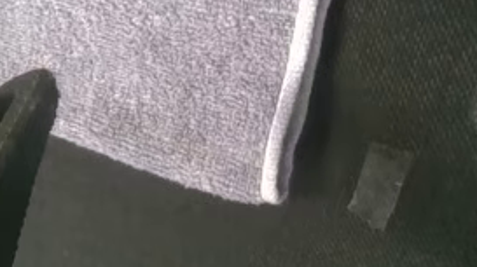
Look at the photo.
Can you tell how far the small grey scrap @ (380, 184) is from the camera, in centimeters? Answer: I'd estimate 18.8cm.
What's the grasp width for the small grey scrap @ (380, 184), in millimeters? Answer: Something like 13mm.
